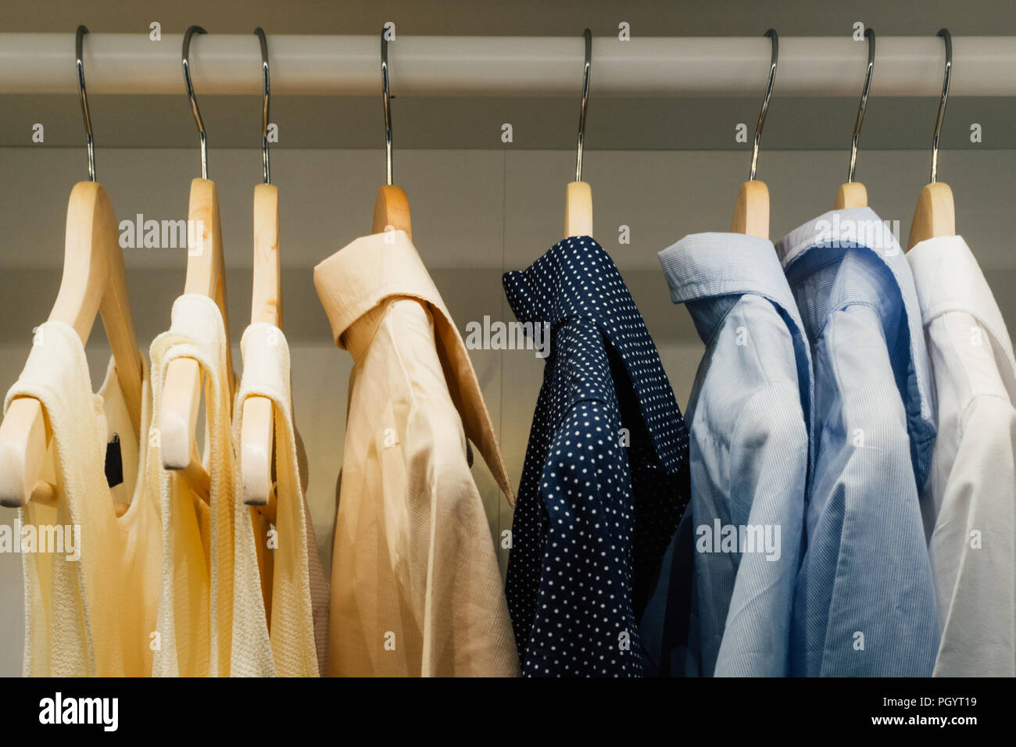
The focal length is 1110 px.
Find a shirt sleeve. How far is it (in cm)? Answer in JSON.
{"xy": [586, 553], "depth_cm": 55.2}
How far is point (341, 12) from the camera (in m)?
0.701
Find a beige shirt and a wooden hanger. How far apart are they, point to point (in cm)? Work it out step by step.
Beige shirt: at (409, 477), depth ≈ 59.2 cm
Wooden hanger: at (264, 312), depth ≈ 63.1 cm
Gap across the image ≈ 12.4 cm
Depth gap = 63.1 - 59.2 = 3.9 cm
Distance = √(gap across the image² + depth gap²) = √(12.4² + 3.9²) = 13.0 cm
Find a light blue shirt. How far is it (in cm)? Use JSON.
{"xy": [862, 455], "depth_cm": 56.3}
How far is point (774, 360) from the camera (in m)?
0.604
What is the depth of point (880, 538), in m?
0.557
